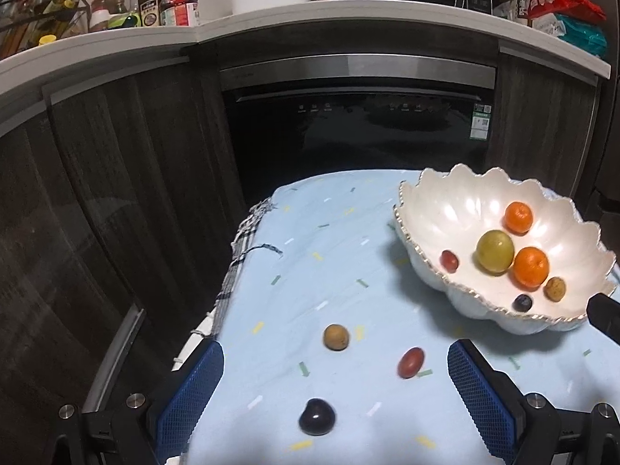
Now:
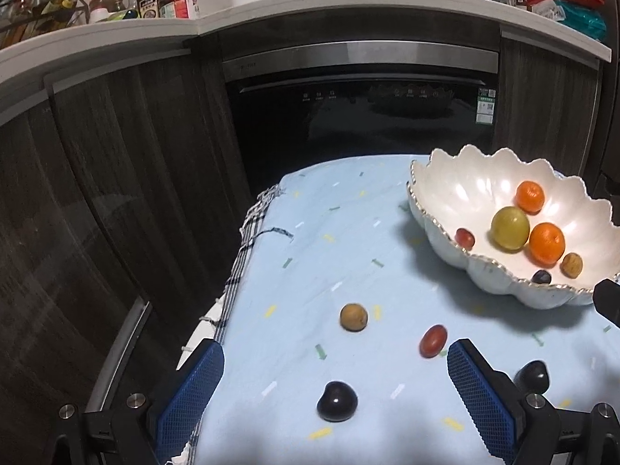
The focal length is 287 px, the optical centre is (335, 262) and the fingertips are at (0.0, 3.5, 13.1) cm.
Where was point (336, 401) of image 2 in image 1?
[316, 416]
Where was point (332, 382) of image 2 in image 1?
[312, 399]
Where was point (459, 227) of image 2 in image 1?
[444, 249]
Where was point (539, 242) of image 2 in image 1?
[523, 267]
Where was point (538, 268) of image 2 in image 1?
[520, 291]
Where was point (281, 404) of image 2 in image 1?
[265, 417]
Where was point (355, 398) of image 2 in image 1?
[334, 415]
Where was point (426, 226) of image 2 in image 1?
[409, 251]
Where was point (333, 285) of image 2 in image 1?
[319, 304]
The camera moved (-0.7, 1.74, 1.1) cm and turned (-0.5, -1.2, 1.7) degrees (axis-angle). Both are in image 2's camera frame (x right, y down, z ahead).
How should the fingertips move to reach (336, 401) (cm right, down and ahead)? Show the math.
Same point in image 1: (316, 416)
Lens distortion: too large to triangulate
Estimated depth ≈ 17.2 cm
Right of the camera ≈ 0.1 cm
Down from the camera ≈ 9.0 cm
Offset = (right, down, depth) - fingertips = (0.1, 9.0, 17.2) - (0.0, 3.5, 13.1) = (0.1, 5.5, 4.1) cm
Between the fingers? no
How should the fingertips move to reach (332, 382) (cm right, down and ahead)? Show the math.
Same point in image 1: (312, 399)
Lens distortion: too large to triangulate
Estimated depth ≈ 18.6 cm
Right of the camera ≈ -0.2 cm
Down from the camera ≈ 8.2 cm
Offset = (right, down, depth) - fingertips = (-0.2, 8.2, 18.6) - (0.0, 3.5, 13.1) = (-0.2, 4.7, 5.5) cm
Between the fingers? no
